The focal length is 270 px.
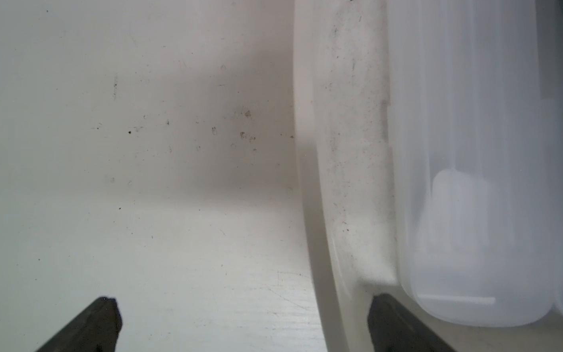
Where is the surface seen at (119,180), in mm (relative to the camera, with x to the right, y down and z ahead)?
(-126, 4, 192)

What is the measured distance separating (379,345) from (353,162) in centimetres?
11.1

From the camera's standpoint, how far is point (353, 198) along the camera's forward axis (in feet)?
0.63

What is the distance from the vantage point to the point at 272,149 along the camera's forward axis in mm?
191

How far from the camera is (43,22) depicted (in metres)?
0.19

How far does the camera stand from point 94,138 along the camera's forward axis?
19.1cm

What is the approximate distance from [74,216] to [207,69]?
5.91 inches

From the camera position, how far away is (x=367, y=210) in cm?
19.1

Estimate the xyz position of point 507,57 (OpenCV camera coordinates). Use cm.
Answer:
(13.9, -7.0, 18.2)

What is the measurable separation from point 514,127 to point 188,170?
21.4 cm

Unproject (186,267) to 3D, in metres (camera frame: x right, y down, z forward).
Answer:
(-0.071, 0.062, 0.193)

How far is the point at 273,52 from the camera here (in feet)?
0.62

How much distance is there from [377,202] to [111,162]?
0.20 meters

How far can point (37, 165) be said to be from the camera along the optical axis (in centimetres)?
19.2

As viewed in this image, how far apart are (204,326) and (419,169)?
18.0cm

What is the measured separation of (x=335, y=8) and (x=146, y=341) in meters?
0.26

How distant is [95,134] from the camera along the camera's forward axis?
191mm

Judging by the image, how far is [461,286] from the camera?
19.1 cm
